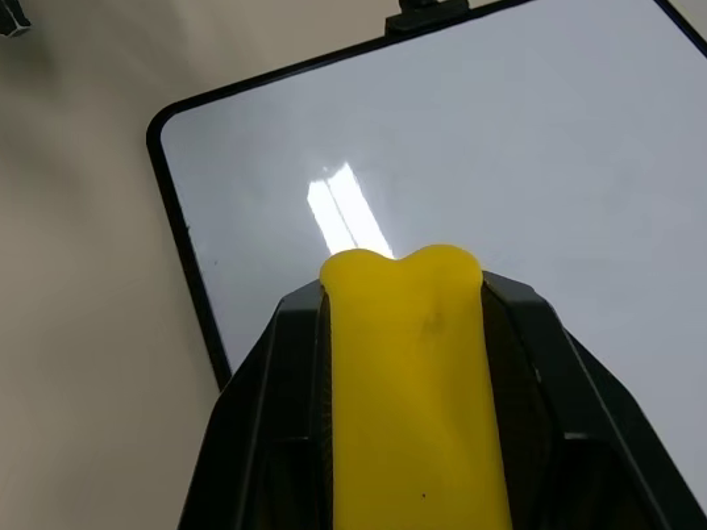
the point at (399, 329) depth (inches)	3.5
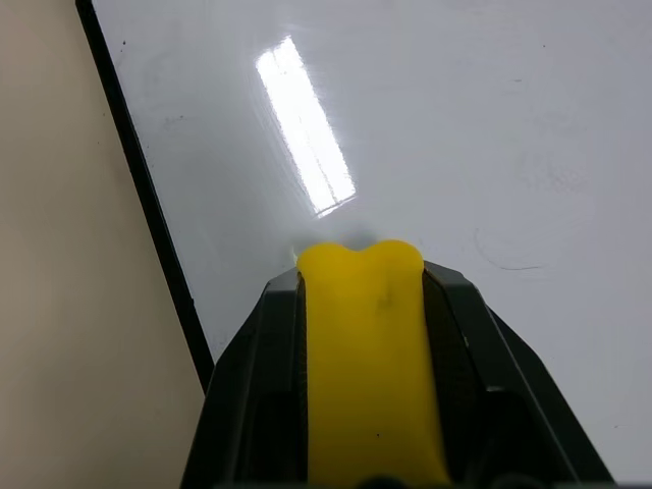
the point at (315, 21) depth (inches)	4.8
